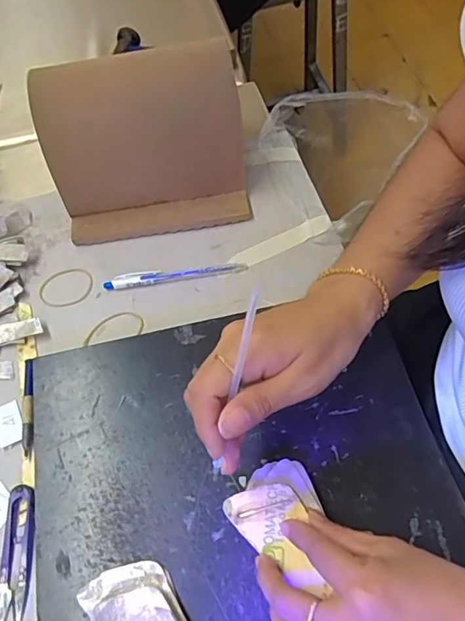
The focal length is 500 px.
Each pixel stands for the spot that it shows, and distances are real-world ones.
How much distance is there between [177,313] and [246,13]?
911 mm

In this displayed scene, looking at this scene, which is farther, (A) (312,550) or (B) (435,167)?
(B) (435,167)

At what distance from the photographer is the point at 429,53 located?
1769mm

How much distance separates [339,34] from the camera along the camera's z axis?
1.267 m

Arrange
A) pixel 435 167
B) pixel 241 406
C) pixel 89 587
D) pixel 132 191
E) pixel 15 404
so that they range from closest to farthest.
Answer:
pixel 241 406 → pixel 89 587 → pixel 435 167 → pixel 15 404 → pixel 132 191

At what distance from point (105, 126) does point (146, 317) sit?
181mm

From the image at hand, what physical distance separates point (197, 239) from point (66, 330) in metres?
0.157

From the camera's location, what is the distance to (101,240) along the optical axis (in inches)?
20.35

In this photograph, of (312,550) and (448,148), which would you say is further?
(448,148)

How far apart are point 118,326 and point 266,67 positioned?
144.8 centimetres

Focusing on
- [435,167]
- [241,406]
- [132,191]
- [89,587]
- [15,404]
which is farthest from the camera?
[132,191]

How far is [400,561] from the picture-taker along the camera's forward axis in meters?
0.268

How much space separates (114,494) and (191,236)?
26.3cm

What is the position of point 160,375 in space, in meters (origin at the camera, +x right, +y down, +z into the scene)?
(-0.060, 0.055, 0.414)

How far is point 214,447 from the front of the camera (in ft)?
0.908

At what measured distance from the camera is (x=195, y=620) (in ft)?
1.056

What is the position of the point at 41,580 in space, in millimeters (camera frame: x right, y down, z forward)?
(-134, 190, 339)

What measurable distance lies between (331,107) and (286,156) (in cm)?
11.8

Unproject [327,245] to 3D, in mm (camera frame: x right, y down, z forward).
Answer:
(92, -62, 493)

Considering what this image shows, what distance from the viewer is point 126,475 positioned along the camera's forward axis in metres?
0.373

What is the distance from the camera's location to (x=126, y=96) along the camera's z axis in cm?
46.1

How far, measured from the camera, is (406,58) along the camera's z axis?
5.733ft

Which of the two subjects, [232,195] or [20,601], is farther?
[232,195]
